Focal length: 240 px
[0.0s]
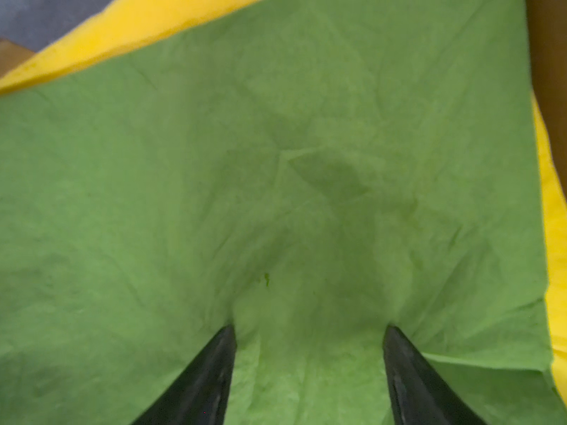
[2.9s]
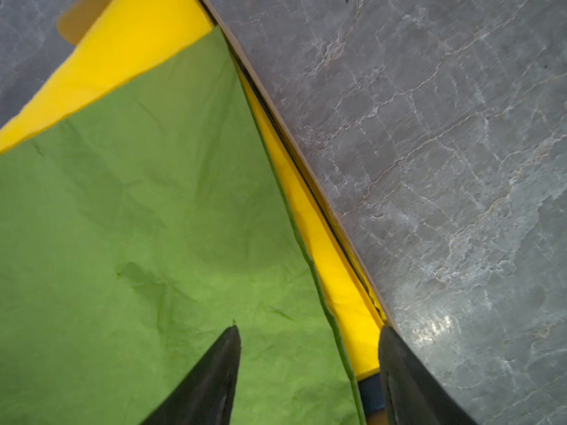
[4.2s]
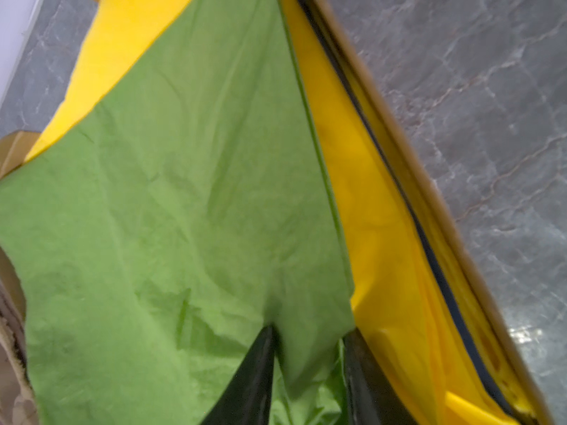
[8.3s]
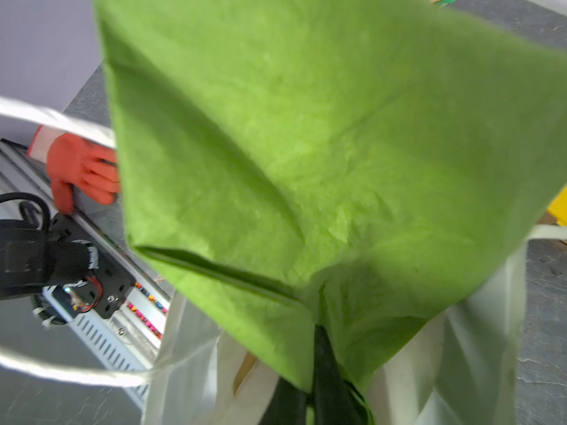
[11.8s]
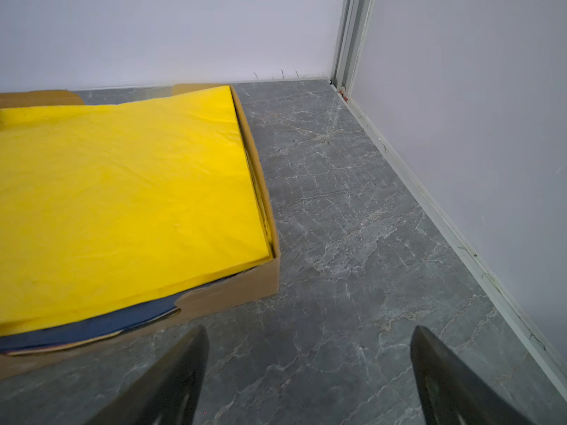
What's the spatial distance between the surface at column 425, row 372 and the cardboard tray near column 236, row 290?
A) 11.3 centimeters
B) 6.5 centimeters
A
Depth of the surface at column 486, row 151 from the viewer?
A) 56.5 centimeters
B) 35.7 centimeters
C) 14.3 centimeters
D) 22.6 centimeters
D
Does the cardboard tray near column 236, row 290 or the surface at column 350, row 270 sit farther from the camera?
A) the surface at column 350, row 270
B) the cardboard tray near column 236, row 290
A
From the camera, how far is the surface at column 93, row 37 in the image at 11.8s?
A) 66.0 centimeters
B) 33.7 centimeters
B
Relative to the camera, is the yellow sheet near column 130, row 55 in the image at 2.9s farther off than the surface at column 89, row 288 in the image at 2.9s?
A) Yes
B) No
B
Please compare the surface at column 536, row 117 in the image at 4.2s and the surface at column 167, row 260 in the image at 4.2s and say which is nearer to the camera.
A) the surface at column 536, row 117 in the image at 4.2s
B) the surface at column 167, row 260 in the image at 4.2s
A
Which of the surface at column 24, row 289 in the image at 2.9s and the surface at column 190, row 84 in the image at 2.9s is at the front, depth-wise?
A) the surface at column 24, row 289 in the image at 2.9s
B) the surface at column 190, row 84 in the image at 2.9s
B
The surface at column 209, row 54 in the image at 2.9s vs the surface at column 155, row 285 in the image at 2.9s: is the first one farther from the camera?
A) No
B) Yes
A
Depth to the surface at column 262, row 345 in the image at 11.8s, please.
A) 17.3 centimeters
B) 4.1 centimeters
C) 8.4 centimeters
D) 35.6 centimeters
A
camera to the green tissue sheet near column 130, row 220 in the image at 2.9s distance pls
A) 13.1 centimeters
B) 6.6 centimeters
A
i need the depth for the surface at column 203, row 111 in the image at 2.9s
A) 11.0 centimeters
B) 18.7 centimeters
A
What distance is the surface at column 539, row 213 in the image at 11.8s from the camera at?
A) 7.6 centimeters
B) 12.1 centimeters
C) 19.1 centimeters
C
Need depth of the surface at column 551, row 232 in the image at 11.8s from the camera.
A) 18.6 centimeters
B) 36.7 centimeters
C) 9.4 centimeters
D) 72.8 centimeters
A
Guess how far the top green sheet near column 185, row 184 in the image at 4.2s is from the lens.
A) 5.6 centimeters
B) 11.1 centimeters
B
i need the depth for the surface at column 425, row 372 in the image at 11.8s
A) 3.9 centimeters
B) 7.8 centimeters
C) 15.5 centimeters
B
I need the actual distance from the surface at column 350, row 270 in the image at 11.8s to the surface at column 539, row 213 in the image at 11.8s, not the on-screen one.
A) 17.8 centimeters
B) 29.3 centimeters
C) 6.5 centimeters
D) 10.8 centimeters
A
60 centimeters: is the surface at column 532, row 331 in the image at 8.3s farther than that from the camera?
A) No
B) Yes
A
